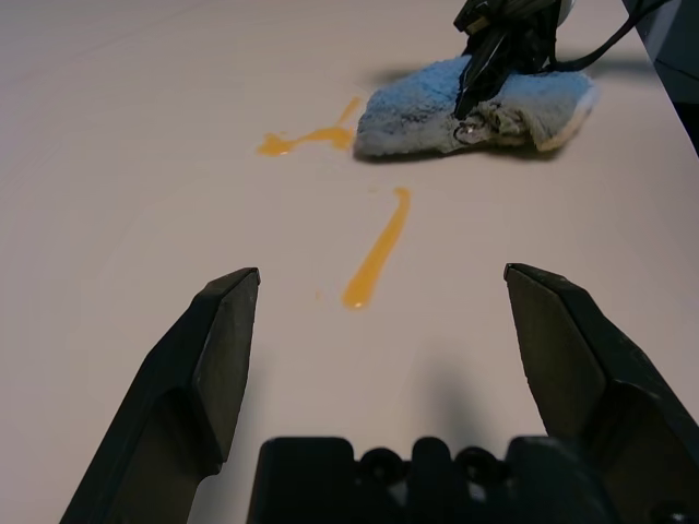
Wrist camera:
Camera-to-rag seen at (482, 105) range? Measure in centimeters.
29.9
How far is the rag seen at (482, 105) from the spot at pixel (637, 396)? Measure in centimeters.
26.2
Looking at this photo, what's the depth of the spot at pixel (203, 450)? Measure in centimeters.
8.2
How much distance lies between the spot at pixel (134, 399) and the spot at pixel (203, 450), point to point? Measure in centimeters.
1.9
What depth would a depth sensor at the camera report for the spot at pixel (637, 396)? Measure in centimeters.
7.7
How much distance separates the camera from the spot at pixel (189, 354)? Measure in centimeters.
7.9
